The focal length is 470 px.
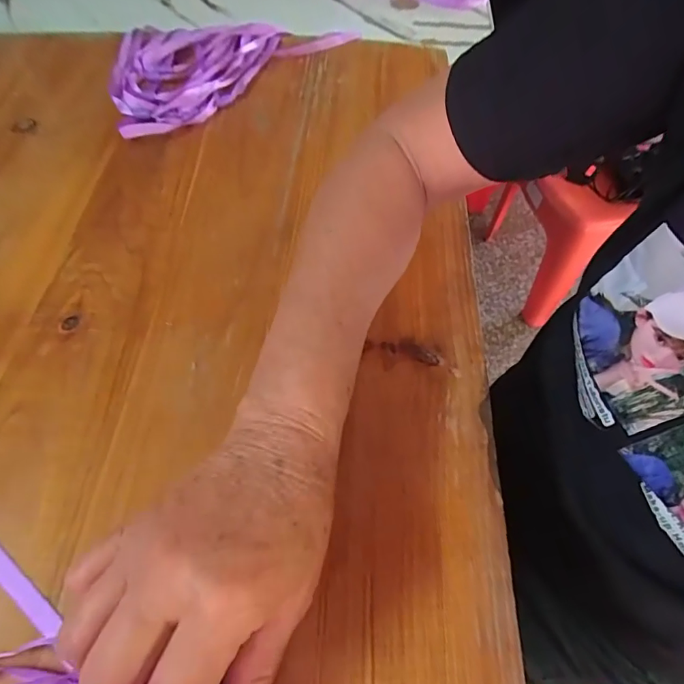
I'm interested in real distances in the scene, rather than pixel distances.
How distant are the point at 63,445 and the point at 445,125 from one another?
11.33 inches

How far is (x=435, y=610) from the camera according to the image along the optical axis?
0.750ft

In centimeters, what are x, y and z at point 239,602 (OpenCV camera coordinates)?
(-3.5, 9.0, 16.1)

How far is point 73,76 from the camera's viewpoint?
1.409 feet

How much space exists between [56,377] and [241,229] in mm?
166

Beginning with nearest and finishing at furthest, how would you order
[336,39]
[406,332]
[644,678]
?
1. [406,332]
2. [644,678]
3. [336,39]

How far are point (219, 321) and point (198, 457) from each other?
9.5cm

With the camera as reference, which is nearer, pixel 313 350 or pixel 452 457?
pixel 313 350

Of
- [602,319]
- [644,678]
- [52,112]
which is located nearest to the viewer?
[602,319]

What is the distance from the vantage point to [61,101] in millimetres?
423

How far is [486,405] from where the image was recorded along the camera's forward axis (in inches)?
11.41

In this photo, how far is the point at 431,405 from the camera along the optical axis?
0.942ft

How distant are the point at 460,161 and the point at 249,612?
25.1 cm

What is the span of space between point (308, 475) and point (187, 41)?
49.1 cm

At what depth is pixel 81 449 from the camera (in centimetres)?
26.6

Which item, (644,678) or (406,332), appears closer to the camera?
(406,332)

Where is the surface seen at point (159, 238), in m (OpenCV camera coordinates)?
(-0.137, -0.077, 0.350)

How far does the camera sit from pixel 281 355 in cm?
23.6

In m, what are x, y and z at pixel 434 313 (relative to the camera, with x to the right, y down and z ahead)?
(0.064, -0.020, 0.324)

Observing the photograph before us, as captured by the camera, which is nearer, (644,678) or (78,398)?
(78,398)

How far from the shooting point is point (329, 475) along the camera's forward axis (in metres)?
0.21

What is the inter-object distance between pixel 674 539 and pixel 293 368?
0.791 feet

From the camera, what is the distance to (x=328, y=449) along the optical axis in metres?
0.21
